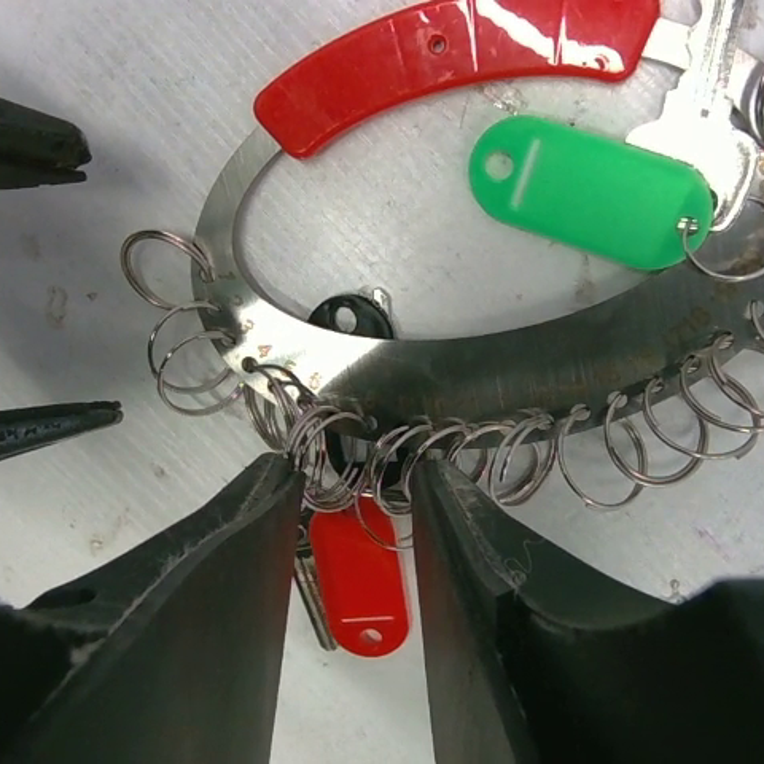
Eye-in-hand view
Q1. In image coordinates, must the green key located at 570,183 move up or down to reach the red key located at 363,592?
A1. Down

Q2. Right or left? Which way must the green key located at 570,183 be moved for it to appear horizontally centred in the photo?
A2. Left

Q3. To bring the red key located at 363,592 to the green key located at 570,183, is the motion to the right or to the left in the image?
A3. Right

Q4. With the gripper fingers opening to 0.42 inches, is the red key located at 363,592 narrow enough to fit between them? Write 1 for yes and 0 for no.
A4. 0

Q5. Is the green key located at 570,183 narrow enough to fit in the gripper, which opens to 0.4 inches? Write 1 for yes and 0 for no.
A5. 0

